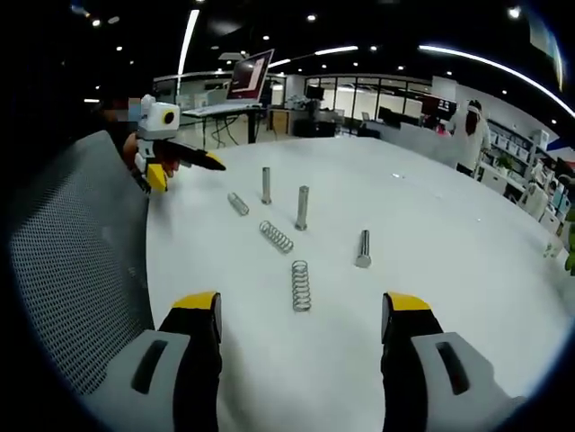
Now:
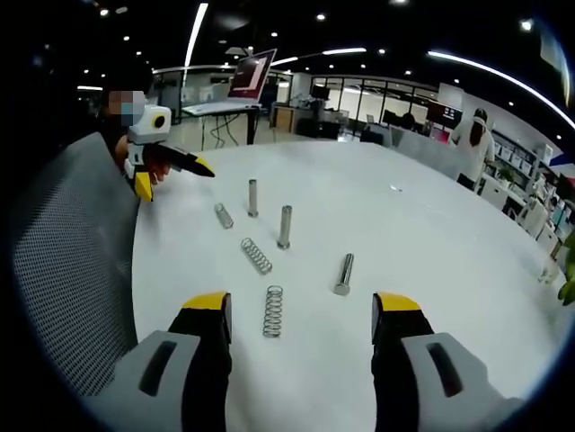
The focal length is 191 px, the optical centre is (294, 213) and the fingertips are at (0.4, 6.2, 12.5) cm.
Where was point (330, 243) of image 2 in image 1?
[344, 223]
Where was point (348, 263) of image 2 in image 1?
[365, 238]
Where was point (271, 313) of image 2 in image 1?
[298, 288]
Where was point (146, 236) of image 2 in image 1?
[159, 228]
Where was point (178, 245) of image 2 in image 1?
[194, 233]
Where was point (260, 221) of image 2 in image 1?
[273, 208]
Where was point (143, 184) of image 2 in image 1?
[156, 174]
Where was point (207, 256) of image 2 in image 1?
[225, 241]
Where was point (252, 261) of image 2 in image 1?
[273, 242]
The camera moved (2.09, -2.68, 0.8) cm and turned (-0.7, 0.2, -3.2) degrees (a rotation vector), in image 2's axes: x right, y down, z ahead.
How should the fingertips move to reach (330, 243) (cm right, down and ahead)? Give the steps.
Same point in image 1: (344, 223)
Lens distortion: small
Corrected for the turn = (344, 223) rotated by (0.7, -0.2, 3.2) degrees = (343, 223)
Parallax in y = 223 − 243 = -20 px
Pixels from centre = 223 − 213 = 10 px
Depth = (focal length × move down − pixels from centre × move ahead) ÷ parallax = (191 × (-2.68) − 10 × 0.8) ÷ (-20) = (-511.88 − 8) ÷ (-20) = -519.88 ÷ (-20) = 26.0 cm
Right of the camera = (x − centre x) × depth ÷ focal length = (330 − 294) × 26.0 ÷ 191 = 4.9 cm
Down from the camera = (y − centre y) × depth ÷ focal length = (243 − 213) × 26.0 ÷ 191 = 4.1 cm
From the fingertips = (right, down, depth) − fingertips = (4.9, 4.1, 26.0) − (0.4, 6.2, 12.5) = (4.5, -2.1, 13.5) cm
Is that point where the fingertips would close? no
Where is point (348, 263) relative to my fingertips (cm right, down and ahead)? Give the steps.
Same point in image 1: (365, 238)
Lens distortion: small
Corrected for the turn = (365, 238) rotated by (0.7, -0.2, 3.2) degrees = (363, 239)
Parallax in y = 239 − 263 = -24 px
Pixels from centre = 239 − 213 = 26 px
Depth = (focal length × move down − pixels from centre × move ahead) ÷ parallax = (191 × (-2.68) − 26 × 0.8) ÷ (-24) = (-511.88 − 20.8) ÷ (-24) = -532.68 ÷ (-24) = 22.2 cm
Right of the camera ≈ 6.6 cm
Down from the camera ≈ 6.1 cm
From the fingertips = (right, down, depth) − fingertips = (6.6, 6.1, 22.2) − (0.4, 6.2, 12.5) = (6.2, -0.1, 9.7) cm
Is that point where the fingertips would close? no
